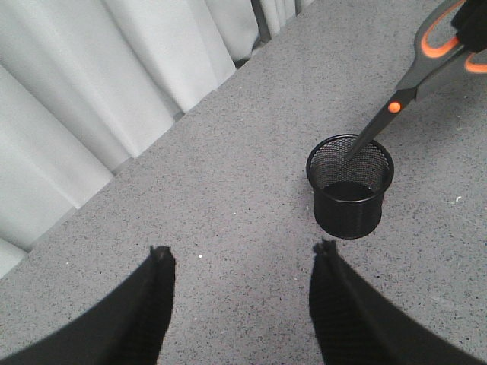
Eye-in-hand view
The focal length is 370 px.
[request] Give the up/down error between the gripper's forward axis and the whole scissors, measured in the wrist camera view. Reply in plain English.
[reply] Go 0.043 metres up.
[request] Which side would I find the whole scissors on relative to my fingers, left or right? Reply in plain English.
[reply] For the whole scissors, it's right.
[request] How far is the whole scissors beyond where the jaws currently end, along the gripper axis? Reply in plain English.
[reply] 0.205 metres or so.
